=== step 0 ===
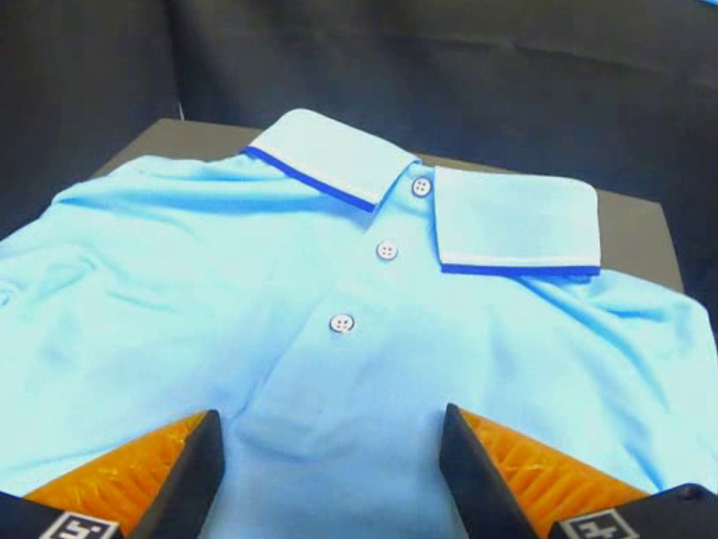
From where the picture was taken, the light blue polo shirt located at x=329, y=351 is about 17.8 centimetres away.
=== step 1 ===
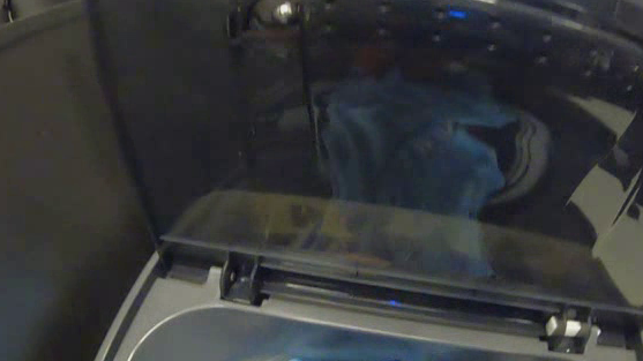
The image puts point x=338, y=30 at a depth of 14.2 centimetres.
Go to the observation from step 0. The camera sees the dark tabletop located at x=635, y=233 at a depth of 24.3 centimetres.
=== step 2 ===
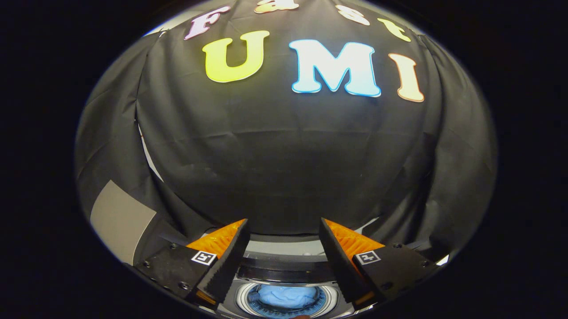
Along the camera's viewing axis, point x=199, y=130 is 60.3 centimetres out.
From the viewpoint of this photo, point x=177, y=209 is 74.3 centimetres away.
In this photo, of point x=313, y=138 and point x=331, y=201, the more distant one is point x=331, y=201.
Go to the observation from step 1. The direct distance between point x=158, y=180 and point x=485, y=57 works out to 18.7 centimetres.
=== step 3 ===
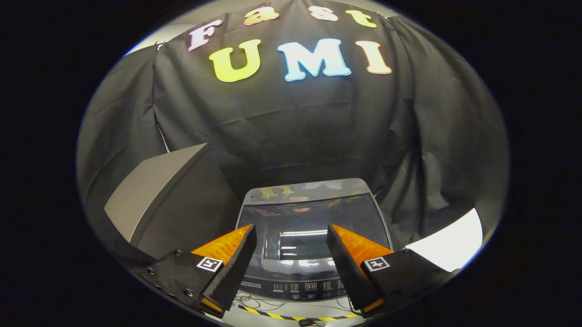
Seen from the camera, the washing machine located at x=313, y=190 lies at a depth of 42.8 centimetres.
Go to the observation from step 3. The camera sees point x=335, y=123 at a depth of 78.0 centimetres.
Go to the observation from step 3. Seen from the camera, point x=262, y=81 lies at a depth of 67.2 centimetres.
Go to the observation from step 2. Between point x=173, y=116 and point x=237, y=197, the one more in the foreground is point x=173, y=116.
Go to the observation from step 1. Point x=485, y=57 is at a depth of 13.2 centimetres.
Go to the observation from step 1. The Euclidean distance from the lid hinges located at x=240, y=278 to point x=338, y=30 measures 19.0 centimetres.
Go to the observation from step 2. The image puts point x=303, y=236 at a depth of 96.8 centimetres.
